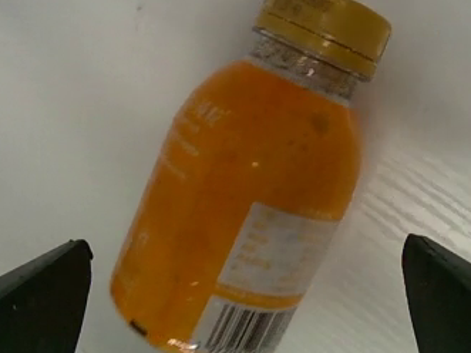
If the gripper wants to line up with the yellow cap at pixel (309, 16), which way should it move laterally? Right.
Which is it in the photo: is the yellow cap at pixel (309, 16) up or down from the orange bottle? Up.
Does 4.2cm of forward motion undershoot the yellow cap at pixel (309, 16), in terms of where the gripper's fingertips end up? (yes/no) Yes.
